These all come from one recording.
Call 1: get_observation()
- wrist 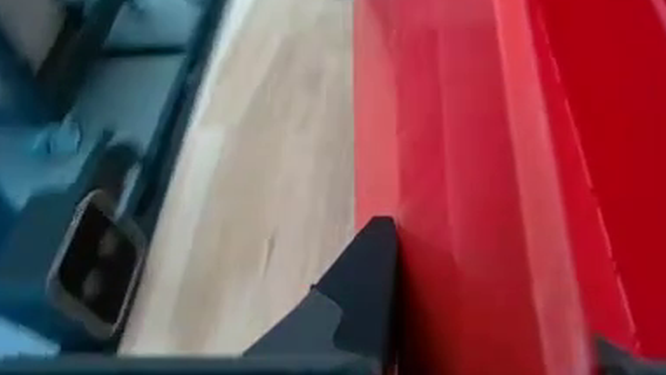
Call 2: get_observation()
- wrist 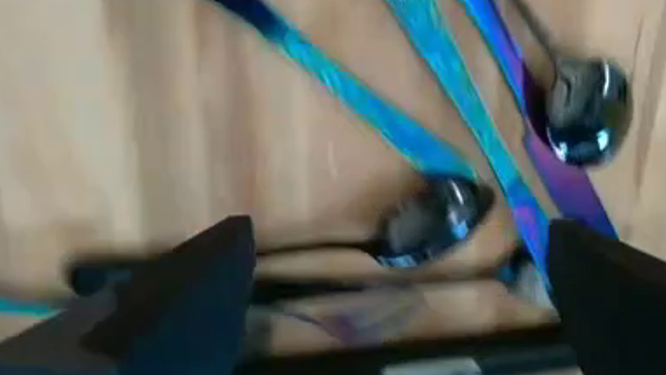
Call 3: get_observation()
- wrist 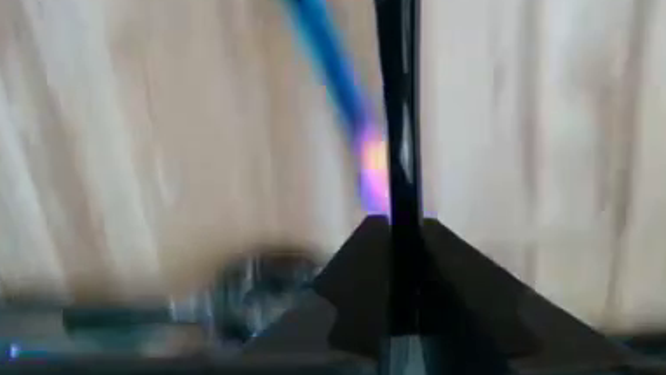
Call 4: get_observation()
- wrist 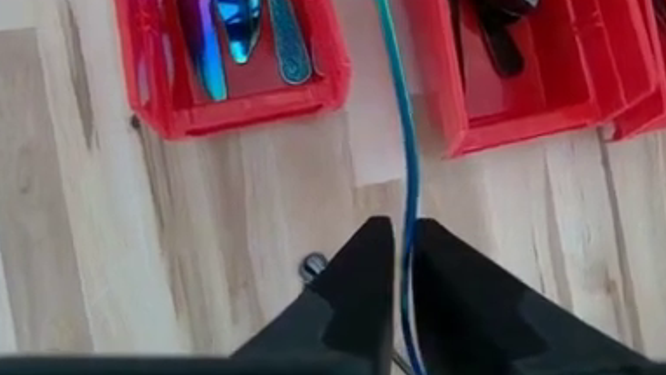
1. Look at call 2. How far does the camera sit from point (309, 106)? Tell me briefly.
Approximately 24.8 cm.
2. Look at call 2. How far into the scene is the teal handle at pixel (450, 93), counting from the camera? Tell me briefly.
The teal handle at pixel (450, 93) sits about 25.3 cm away.
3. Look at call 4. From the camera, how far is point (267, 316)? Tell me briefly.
About 36.8 cm.
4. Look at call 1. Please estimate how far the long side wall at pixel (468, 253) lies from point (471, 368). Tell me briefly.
Roughly 1.3 cm in a straight line.
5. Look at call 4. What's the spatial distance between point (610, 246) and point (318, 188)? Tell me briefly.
Just about 20.0 cm.
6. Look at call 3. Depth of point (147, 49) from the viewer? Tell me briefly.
I'd say 22.4 cm.
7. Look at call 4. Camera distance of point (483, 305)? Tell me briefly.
Estimated at 7.1 cm.
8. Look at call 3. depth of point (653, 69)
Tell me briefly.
It's roughly 23.0 cm from the lens.
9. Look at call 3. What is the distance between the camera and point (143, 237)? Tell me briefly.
It's 26.1 cm away.
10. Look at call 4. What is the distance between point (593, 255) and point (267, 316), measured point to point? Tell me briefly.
They're about 21.9 cm apart.
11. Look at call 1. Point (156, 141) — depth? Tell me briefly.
29.7 cm, roughly.
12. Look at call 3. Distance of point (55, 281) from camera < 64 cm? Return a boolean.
True
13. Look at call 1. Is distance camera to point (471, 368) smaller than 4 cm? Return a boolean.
False
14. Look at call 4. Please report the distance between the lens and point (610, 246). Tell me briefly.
Roughly 37.8 cm from the viewpoint.
